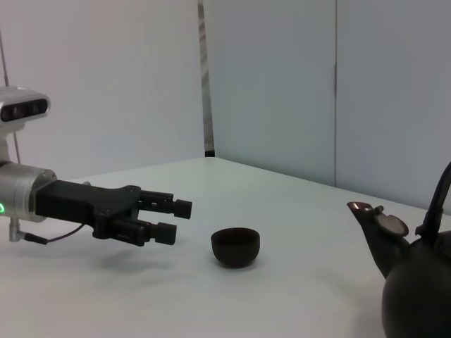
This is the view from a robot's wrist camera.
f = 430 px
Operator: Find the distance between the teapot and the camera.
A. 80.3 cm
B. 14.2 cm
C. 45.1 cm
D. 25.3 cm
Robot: D.
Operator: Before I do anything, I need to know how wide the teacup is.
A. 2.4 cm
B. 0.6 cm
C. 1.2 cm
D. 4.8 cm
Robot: D.
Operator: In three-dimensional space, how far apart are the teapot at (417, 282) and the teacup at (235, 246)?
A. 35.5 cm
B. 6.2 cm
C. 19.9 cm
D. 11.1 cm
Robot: C.
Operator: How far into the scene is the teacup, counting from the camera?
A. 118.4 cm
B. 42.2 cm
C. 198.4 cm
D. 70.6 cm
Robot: B.
